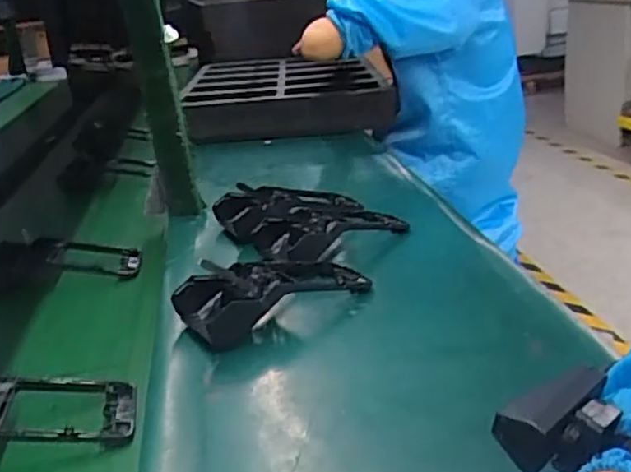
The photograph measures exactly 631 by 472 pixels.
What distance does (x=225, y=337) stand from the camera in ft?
1.785

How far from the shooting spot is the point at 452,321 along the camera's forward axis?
1.900 feet

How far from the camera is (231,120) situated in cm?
121.6

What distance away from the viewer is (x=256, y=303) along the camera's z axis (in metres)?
0.563

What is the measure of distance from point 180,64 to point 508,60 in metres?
1.677

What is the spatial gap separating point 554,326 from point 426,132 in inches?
31.88

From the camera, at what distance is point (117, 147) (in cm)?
134.6

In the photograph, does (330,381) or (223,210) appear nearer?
(330,381)

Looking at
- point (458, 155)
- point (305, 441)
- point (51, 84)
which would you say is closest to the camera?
point (305, 441)

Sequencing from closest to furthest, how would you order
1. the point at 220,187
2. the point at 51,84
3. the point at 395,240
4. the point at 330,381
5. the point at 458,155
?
the point at 330,381 → the point at 395,240 → the point at 220,187 → the point at 458,155 → the point at 51,84

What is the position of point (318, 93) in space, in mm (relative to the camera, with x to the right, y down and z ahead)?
(7, -278, 1254)

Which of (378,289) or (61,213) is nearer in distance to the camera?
(378,289)

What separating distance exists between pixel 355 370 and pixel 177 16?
2252 mm

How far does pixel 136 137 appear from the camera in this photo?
135.9cm

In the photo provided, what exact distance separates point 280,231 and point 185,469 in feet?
1.155

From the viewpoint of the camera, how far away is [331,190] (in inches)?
36.09

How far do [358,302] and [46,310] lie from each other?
13.78 inches

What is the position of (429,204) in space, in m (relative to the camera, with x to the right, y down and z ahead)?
(0.147, -0.041, 0.833)

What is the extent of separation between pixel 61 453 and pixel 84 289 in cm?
28.4

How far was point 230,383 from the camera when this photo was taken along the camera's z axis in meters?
0.521

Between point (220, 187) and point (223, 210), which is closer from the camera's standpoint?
point (223, 210)

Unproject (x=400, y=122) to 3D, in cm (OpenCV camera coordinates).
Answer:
(17.8, -23.9, 135.3)

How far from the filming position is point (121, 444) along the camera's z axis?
473 mm
